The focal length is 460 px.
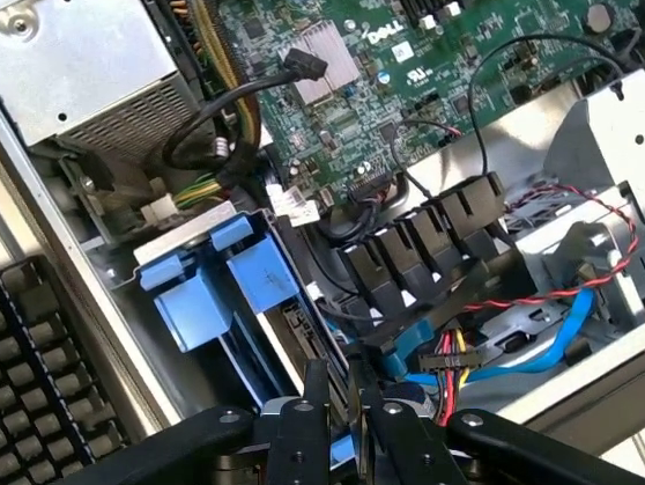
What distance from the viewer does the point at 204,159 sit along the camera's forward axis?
0.305 meters

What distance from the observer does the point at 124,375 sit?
341mm

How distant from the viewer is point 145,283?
174mm

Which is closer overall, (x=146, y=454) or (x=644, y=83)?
(x=146, y=454)

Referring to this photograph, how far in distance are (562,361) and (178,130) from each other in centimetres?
21.7

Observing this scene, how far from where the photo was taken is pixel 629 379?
7.92 inches

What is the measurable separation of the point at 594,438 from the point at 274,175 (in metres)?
0.206

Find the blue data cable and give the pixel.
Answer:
(571,322)

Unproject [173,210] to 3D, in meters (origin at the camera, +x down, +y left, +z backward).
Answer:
(-0.017, 0.077, -0.233)

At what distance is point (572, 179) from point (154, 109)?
0.260 metres

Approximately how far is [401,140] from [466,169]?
60mm

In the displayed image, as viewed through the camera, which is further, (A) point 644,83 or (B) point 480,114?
(B) point 480,114

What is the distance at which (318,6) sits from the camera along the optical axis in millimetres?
320

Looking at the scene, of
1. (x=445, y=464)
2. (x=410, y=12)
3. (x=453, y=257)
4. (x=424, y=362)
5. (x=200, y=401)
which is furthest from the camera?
(x=410, y=12)

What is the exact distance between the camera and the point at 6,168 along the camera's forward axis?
0.520 feet

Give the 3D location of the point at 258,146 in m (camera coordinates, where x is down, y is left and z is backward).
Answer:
(-0.055, 0.037, -0.258)

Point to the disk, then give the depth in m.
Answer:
[298,336], 0.198 m

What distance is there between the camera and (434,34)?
335 mm

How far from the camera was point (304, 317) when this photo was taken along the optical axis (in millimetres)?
198
